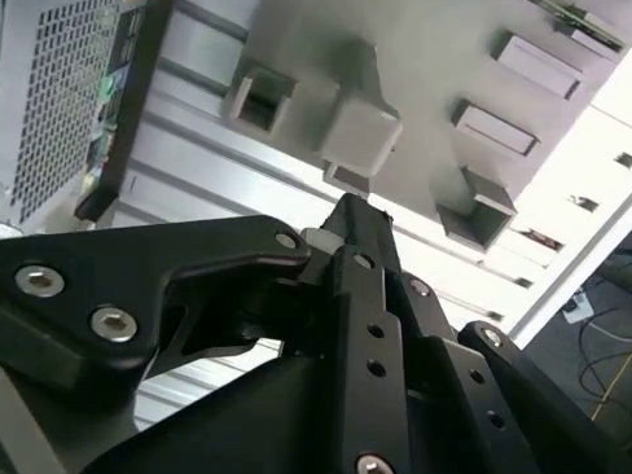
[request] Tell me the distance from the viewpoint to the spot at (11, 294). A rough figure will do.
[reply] 7 cm
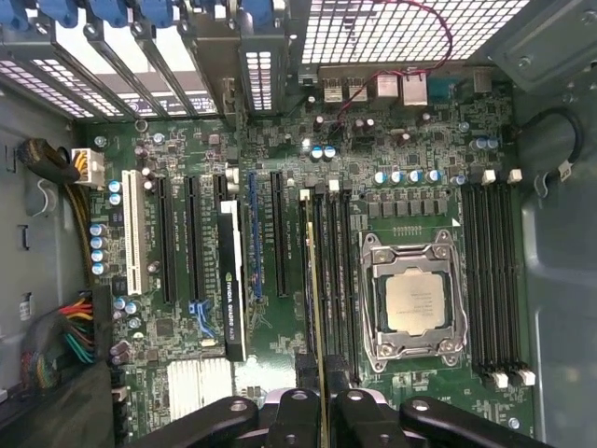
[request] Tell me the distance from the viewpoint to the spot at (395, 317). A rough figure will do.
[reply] 27 cm
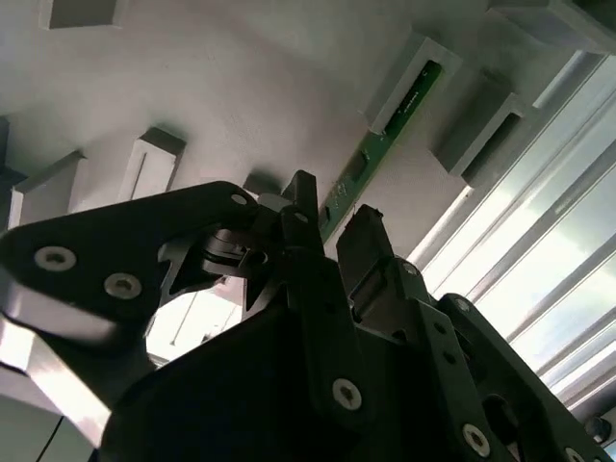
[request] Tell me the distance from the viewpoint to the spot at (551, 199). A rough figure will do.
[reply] 18 cm
